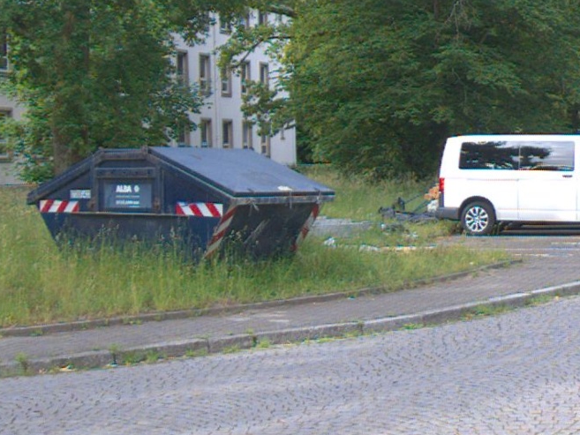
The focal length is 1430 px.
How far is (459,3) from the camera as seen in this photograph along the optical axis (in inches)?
1734

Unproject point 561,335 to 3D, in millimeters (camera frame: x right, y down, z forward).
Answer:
(2314, 964, 12078)

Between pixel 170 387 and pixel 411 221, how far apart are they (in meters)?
20.3

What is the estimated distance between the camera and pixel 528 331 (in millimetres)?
12555

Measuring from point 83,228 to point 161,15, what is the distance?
2127 cm

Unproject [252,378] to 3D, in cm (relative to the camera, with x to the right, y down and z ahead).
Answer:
(-27, 112, 1052)

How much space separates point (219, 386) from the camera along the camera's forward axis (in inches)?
398

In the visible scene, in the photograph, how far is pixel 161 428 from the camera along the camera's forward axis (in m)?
8.65

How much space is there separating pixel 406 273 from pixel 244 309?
3.01 metres

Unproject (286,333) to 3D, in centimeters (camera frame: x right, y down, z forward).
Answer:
(-2, 104, 1361)

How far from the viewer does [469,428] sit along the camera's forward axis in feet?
26.4

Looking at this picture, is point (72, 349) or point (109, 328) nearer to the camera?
point (72, 349)

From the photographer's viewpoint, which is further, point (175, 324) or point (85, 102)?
point (85, 102)

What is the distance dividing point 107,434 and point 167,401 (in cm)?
94

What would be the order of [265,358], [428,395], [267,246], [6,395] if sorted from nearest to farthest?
[428,395], [6,395], [265,358], [267,246]

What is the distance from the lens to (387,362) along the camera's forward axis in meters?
11.0

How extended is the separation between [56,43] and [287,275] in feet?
55.9

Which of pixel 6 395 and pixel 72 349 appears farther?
pixel 72 349

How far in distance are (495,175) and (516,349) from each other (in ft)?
57.6

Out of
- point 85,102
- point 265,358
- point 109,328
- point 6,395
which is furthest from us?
point 85,102

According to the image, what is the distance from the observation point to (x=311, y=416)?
28.4 feet

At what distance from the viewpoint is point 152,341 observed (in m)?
13.2

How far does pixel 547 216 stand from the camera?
28.3 metres
